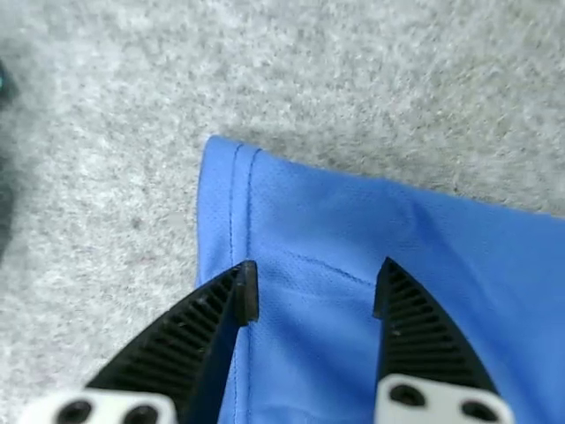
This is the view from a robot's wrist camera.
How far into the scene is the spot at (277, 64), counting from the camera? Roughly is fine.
about 0.13 meters
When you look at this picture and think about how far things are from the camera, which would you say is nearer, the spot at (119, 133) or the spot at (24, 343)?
the spot at (119, 133)
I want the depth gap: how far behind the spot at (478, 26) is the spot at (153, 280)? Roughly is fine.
about 0.03 meters
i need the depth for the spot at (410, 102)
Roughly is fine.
about 0.13 meters
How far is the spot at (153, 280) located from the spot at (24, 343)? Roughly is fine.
about 0.07 meters
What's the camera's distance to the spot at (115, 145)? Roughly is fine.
about 0.14 meters
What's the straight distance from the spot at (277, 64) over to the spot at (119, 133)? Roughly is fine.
about 0.06 meters
